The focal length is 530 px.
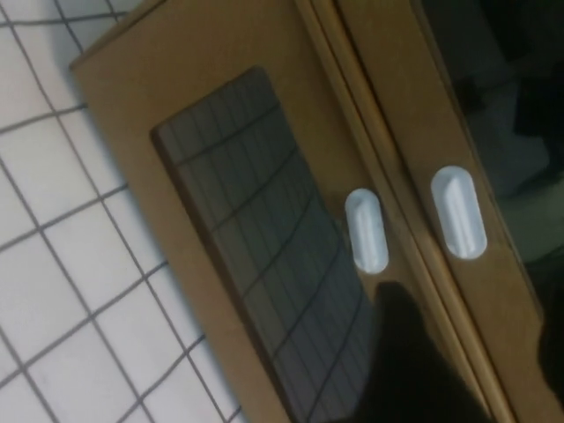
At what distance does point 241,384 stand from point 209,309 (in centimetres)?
4.9

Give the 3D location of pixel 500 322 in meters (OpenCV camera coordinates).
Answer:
(0.098, 0.046, 0.234)

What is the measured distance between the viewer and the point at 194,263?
0.969 feet

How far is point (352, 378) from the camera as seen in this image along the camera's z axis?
0.280 m

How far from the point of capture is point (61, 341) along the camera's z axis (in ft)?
0.842

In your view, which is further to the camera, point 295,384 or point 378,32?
point 295,384

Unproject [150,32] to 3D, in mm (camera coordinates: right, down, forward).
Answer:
(-60, -89, 257)

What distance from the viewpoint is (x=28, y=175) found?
0.880 feet

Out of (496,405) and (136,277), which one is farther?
(136,277)

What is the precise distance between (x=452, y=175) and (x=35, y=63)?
0.733 ft

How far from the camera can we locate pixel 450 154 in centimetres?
22.4

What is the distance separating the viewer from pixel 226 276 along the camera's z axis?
0.949 ft

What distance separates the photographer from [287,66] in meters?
0.235

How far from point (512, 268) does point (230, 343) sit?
15.6 centimetres

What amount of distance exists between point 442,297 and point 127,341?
6.41 inches

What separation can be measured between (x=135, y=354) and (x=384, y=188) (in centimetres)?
15.9

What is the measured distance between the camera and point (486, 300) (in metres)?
0.234

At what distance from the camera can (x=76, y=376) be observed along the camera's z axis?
25.7 cm

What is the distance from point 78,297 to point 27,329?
0.098 feet

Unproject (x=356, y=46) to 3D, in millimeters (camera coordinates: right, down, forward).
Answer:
(34, -71, 223)

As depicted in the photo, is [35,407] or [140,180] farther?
[140,180]
